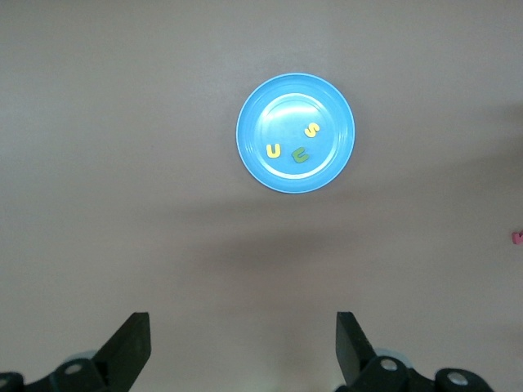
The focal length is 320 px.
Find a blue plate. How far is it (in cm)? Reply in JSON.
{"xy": [297, 133], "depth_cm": 54.5}
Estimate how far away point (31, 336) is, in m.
0.640
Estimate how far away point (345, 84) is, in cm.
53.3
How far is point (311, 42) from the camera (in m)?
0.519
